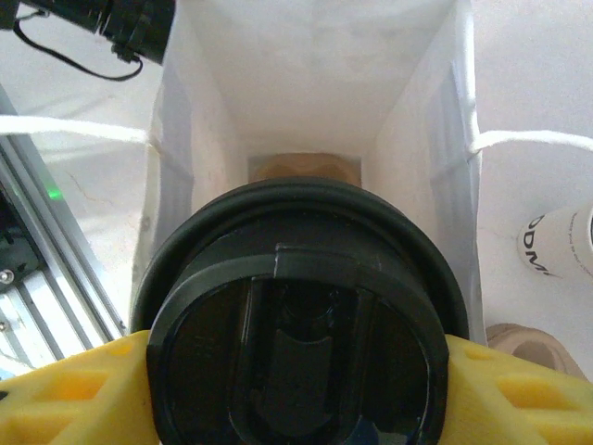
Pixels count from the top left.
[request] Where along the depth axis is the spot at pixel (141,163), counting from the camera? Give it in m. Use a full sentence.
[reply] In this image, the depth of the spot at pixel (141,163) is roughly 0.393 m.
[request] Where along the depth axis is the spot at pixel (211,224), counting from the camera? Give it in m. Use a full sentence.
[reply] In this image, the depth of the spot at pixel (211,224) is roughly 0.086 m.
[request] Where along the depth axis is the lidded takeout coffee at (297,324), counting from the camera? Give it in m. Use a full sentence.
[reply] In this image, the depth of the lidded takeout coffee at (297,324) is roughly 0.075 m.
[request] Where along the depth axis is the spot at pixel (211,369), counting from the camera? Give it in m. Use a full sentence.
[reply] In this image, the depth of the spot at pixel (211,369) is roughly 0.076 m.
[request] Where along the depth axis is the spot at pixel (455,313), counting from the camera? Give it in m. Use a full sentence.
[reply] In this image, the depth of the spot at pixel (455,313) is roughly 0.091 m.
